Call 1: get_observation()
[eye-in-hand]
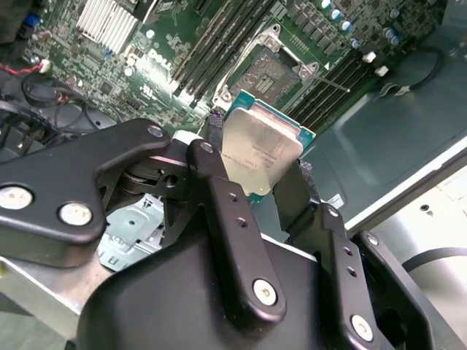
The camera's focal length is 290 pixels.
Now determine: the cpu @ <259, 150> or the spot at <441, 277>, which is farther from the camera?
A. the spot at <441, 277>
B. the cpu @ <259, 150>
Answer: A
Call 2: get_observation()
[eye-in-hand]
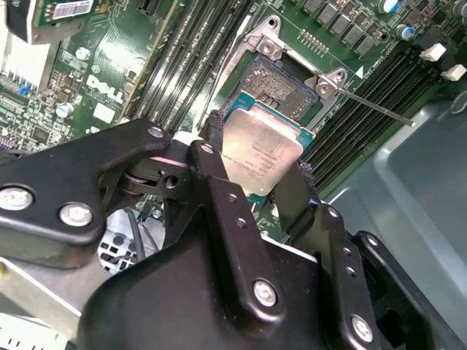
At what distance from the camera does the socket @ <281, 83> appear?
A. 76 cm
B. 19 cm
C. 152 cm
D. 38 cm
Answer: B
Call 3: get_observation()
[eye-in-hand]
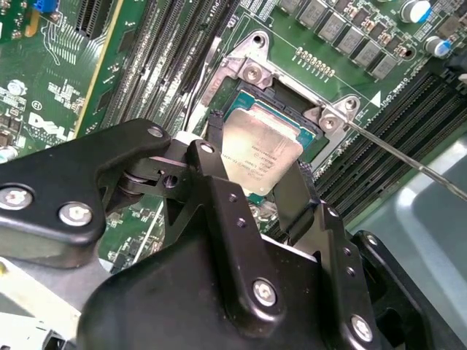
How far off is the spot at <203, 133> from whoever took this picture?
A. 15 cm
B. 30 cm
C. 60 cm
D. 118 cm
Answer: A
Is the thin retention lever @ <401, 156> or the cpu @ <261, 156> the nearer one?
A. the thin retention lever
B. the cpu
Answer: A
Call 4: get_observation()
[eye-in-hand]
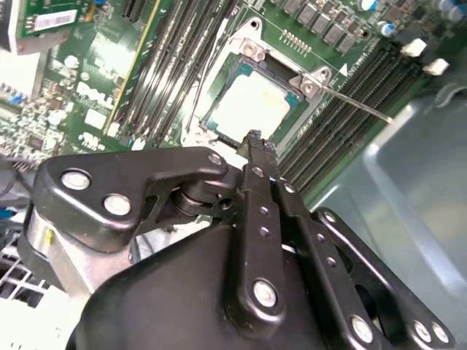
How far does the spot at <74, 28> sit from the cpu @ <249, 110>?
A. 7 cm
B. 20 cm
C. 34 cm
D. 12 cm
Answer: D
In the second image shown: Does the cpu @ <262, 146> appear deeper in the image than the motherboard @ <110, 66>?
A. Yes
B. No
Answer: B
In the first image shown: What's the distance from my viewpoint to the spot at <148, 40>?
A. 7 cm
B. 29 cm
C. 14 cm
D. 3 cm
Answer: B
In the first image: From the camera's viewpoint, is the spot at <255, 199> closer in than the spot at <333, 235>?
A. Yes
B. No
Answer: B
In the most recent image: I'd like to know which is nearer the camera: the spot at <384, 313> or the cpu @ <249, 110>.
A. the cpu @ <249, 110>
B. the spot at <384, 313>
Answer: B
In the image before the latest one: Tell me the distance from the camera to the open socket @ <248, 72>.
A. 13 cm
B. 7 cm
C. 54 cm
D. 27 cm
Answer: A
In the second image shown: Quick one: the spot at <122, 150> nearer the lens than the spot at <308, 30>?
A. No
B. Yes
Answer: B
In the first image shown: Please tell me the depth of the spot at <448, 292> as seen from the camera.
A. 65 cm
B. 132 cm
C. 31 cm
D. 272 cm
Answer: C
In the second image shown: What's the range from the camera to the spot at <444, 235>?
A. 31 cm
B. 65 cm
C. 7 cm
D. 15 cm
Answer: D
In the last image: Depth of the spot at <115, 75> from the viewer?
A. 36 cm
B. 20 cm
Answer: B
